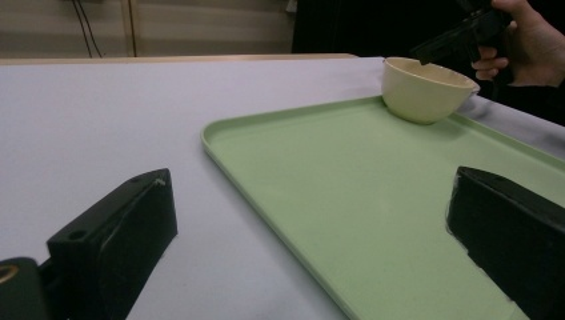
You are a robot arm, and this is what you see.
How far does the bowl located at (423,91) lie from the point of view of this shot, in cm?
Close to 34.7 cm.
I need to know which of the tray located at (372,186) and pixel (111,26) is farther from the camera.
Pixel (111,26) sits farther back.
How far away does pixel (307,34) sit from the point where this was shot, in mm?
Pixel (307,34) sits about 1290 mm away.
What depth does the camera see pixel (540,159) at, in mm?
Approximately 355 mm.
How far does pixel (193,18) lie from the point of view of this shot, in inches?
Estimated at 54.4 in.
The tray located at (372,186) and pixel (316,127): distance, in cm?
That's roughly 10.4 cm.
